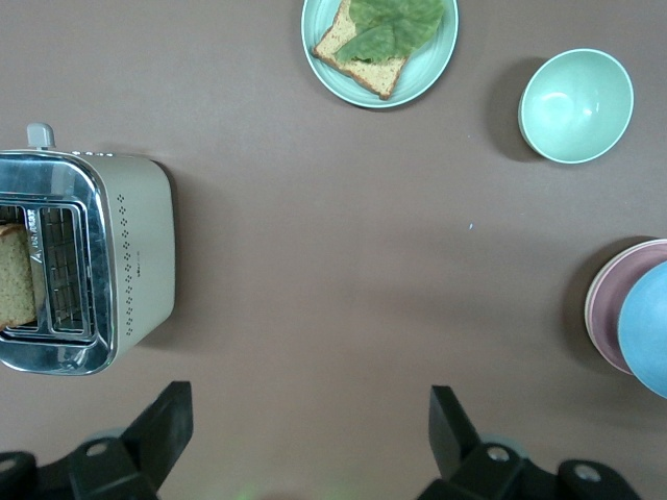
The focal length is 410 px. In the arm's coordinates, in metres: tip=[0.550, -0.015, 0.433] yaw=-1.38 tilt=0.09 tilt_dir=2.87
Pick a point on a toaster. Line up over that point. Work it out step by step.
Toaster: pixel (96, 210)
Spot straight below the gripper: (341, 248)
Offset right in the picture ≈ -0.249 m
Offset up in the picture ≈ 0.070 m
Picture right, in the arm's axes = (cos(yaw), sin(yaw)) = (cos(-1.38), sin(-1.38)) = (0.190, -0.982)
Picture up, in the arm's axes = (-sin(yaw), cos(yaw)) = (0.982, 0.190)
Move = offset right × picture right + offset up × picture up = -0.249 × (0.190, -0.982) + 0.070 × (0.982, 0.190) = (0.021, 0.258) m
Goal = tip + move = (0.550, -0.015) + (0.021, 0.258) = (0.571, 0.243) m
Distance to move = √(0.021² + 0.258²) = 0.259 m
Already lined up (within 0.02 m)? 0.259 ≥ 0.02, so no
